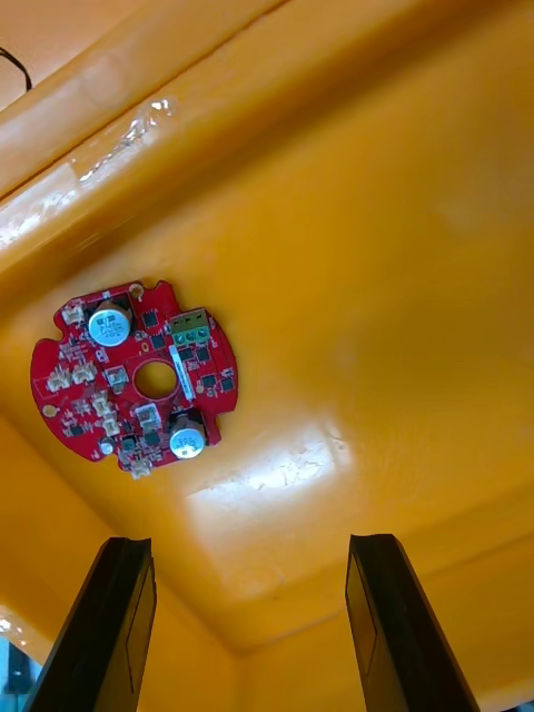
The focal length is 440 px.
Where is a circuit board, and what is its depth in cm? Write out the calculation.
Position in the image: (140, 378)
Endpoints: (42, 413), (227, 341)
Apparent size = sqrt((227 - 42)^2 + (413 - 341)^2) = 199 px
Real size: about 9.0 cm
Depth = focal length * real size / apparent size = 440 * 9.0 / 199 = 19.9 cm
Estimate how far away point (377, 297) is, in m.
0.195
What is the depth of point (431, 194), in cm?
17.8
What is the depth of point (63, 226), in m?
0.118
